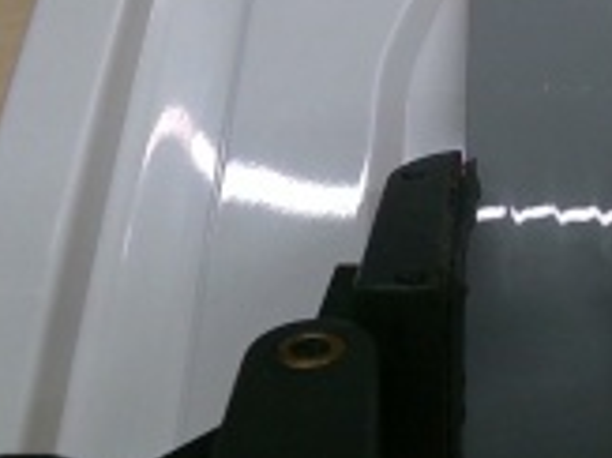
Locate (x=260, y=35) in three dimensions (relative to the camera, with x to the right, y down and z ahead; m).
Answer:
(-0.010, -0.048, 0.209)

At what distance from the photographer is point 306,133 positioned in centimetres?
19.3

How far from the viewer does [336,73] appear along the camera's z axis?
20.0cm

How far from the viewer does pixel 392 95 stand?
0.193 m

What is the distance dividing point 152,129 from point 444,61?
0.233ft

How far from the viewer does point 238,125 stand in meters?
0.198

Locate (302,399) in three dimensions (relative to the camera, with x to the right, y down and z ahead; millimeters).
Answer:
(0, 13, 65)

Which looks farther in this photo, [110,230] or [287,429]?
[110,230]

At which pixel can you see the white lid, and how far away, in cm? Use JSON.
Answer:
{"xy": [260, 110], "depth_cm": 19.9}

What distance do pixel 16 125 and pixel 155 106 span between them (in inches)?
1.17

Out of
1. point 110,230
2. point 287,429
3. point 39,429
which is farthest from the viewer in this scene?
point 110,230

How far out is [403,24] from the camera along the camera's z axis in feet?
0.649

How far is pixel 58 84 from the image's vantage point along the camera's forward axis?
0.203 metres

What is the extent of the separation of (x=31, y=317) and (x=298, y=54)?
0.083 m

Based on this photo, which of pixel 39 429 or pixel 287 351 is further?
pixel 39 429

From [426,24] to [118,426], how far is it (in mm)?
113

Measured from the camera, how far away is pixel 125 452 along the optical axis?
0.171 m

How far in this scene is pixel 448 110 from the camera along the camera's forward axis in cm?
18.5
